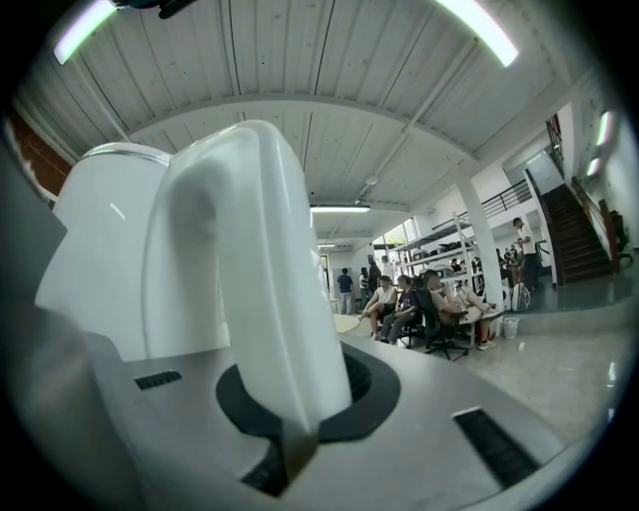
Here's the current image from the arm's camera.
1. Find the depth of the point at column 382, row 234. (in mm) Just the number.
4374
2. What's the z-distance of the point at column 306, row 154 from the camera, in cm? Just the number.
178.3
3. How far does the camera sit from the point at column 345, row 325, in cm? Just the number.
140.2
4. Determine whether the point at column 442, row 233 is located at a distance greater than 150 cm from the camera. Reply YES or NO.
YES
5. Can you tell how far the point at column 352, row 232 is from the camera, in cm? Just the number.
457.1
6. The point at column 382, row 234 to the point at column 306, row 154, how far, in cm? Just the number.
343.2
